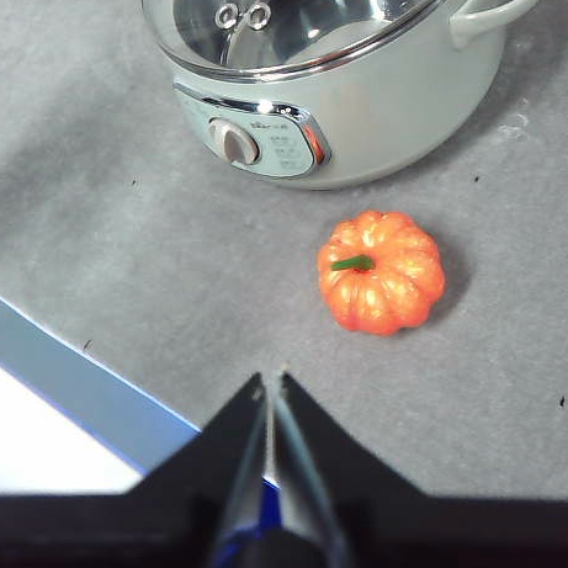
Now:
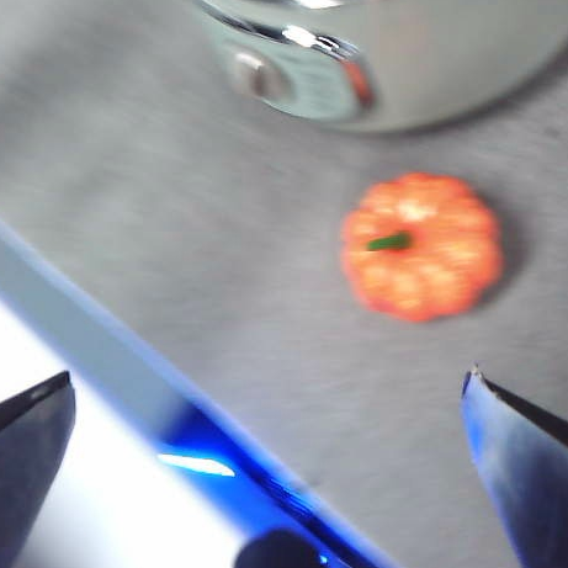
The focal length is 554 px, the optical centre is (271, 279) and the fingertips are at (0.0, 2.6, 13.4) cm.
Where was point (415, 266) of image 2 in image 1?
[376, 282]
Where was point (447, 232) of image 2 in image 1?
[400, 252]
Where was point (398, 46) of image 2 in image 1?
[342, 110]
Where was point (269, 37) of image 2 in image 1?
[239, 109]
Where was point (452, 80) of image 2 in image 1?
[388, 138]
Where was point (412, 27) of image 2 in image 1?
[351, 94]
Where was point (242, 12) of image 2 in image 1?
[215, 91]
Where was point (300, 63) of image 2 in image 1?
[266, 128]
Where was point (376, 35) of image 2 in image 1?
[325, 102]
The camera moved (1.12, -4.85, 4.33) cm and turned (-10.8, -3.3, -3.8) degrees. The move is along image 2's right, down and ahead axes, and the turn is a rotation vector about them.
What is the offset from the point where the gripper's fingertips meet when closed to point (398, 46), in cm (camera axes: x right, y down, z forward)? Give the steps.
Same point in image 1: (342, 110)
Lens distortion: small
Without the rotation = (342, 110) rotated by (10.8, 3.3, 3.8) degrees = (398, -8)
Disparity in y = -8 − 46 = -54 px
Pixels from centre = -8 − 279 = -287 px
Depth = (focal length × move down − pixels from centre × move ahead) ÷ disparity = (554 × (-4.85) − (-287) × 4.33) ÷ (-54) = (-2686.9 − (-1242.71)) ÷ (-54) = -1444.19 ÷ (-54) = 26.7 cm
Right of the camera = (x − centre x) × depth ÷ focal length = (398 − 271) × 26.7 ÷ 554 = 6.1 cm
Down from the camera = (y − centre y) × depth ÷ focal length = (46 − 279) × 26.7 ÷ 554 = -11.2 cm
From the fingertips = (right, down, depth) − fingertips = (6.1, -11.2, 26.7) − (0.0, 2.6, 13.4) = (6.1, -13.8, 13.3) cm
Between the fingers? no
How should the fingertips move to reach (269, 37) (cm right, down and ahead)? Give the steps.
Same point in image 1: (239, 109)
Lens distortion: small
Without the rotation = (239, 109) rotated by (10.8, 3.3, 3.8) degrees = (286, -14)
Disparity in y = -14 − 37 = -51 px
Pixels from centre = -14 − 279 = -293 px
Depth = (focal length × move down − pixels from centre × move ahead) ÷ disparity = (554 × (-4.85) − (-293) × 4.33) ÷ (-51) = (-2686.9 − (-1268.69)) ÷ (-51) = -1418.21 ÷ (-51) = 27.8 cm
Right of the camera = (x − centre x) × depth ÷ focal length = (269 − 271) × 27.8 ÷ 554 = -0.1 cm
Down from the camera = (y − centre y) × depth ÷ focal length = (37 − 279) × 27.8 ÷ 554 = -12.1 cm
From the fingertips = (right, down, depth) − fingertips = (-0.1, -12.1, 27.8) − (0.0, 2.6, 13.4) = (-0.1, -14.7, 14.4) cm
Between the fingers? no
